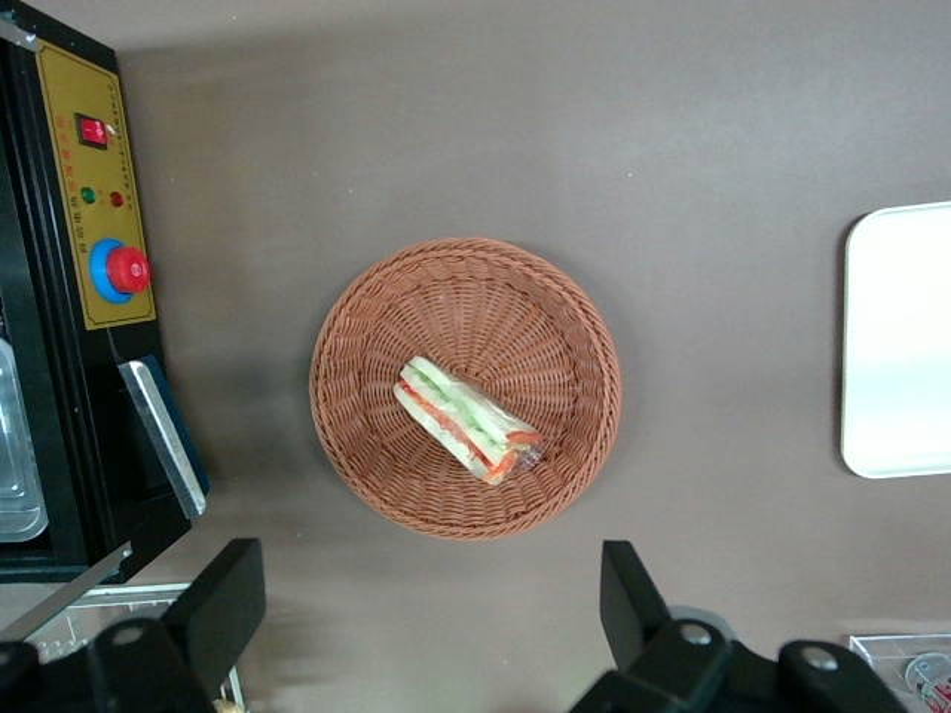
**Question:** How far in front of the end effector tip, along its axis, is the sandwich at 465,422? A rough figure will do.
**Answer:** ~33 centimeters

**Question:** How far in front of the end effector tip, along its axis, is the basket at 357,446? A rough figure will do.
**Answer:** ~41 centimeters

**Question:** Figure out whether the basket at 357,446 lies left or right of the hand.
**Answer:** Left

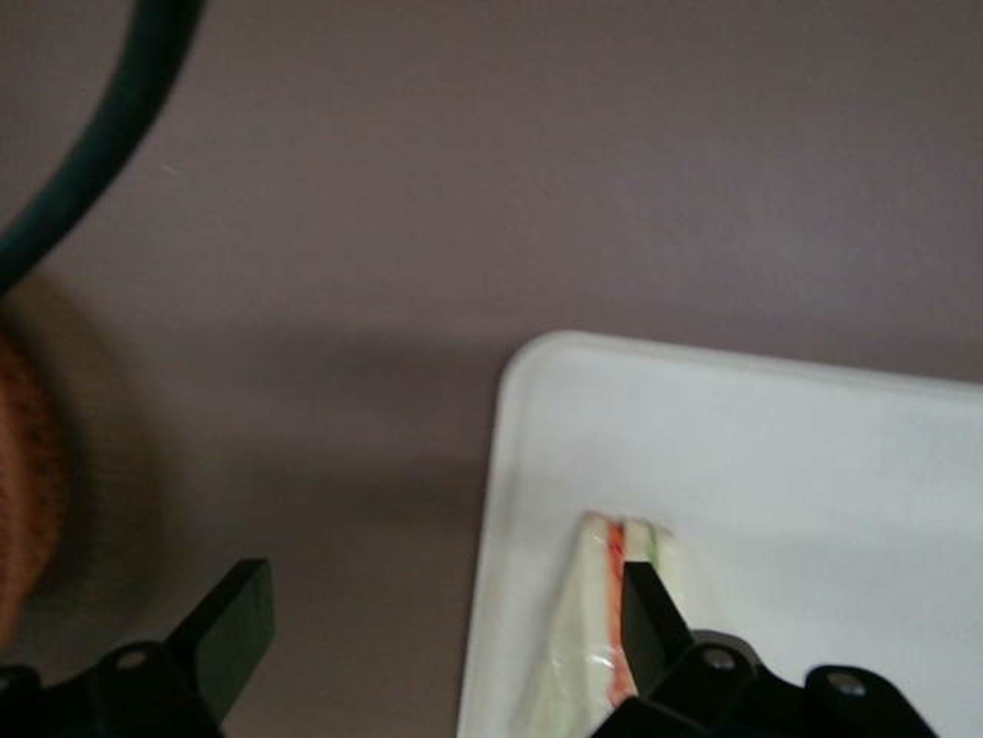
**Question:** How far in front of the end effector tip, along its axis, is the sandwich at 592,644? A rough figure will do.
**Answer:** ~13 centimeters

**Question:** Figure out whether the sandwich at 592,644 lies left or right of the hand.
**Answer:** Right

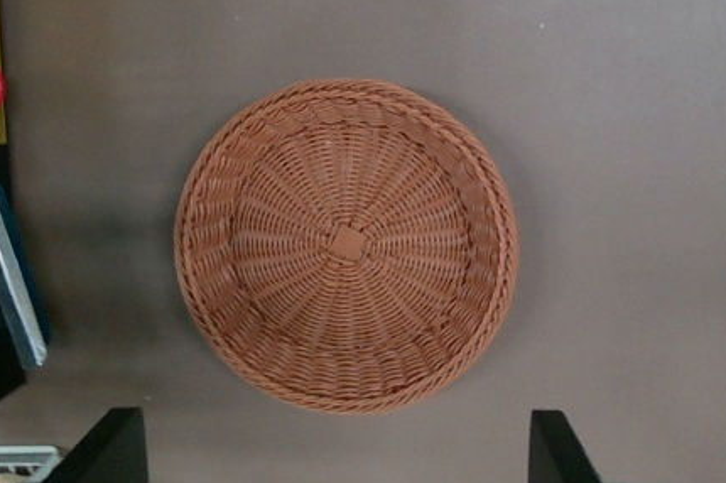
**Question:** How far in front of the end effector tip, along its axis, is the basket at 346,244? A rough figure will do.
**Answer:** ~43 centimeters

